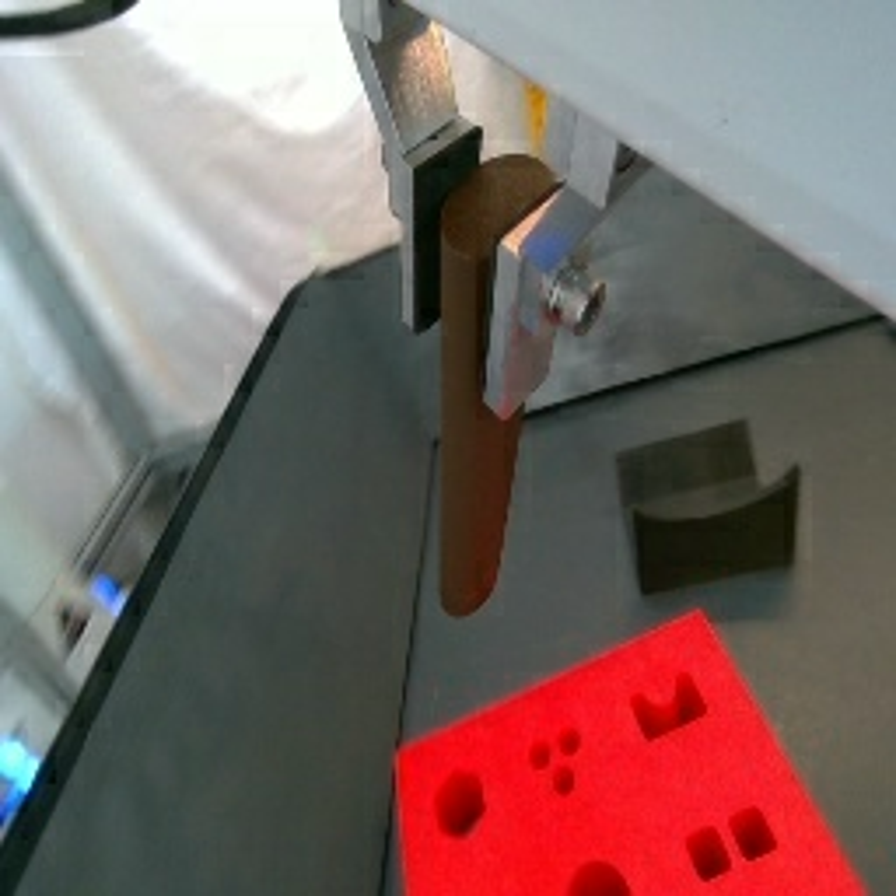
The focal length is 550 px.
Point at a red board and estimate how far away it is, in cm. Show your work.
Pixel: (649, 768)
Opposite edges: (400, 754), (782, 754)
Apparent span = 782 - 400 = 382 px
Actual span ≈ 23.8 cm
Depth = focal length * actual span / apparent span = 550 * 23.8 / 382 = 34.3 cm
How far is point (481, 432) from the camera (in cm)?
15.4
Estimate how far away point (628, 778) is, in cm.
32.9
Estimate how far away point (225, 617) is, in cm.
41.8
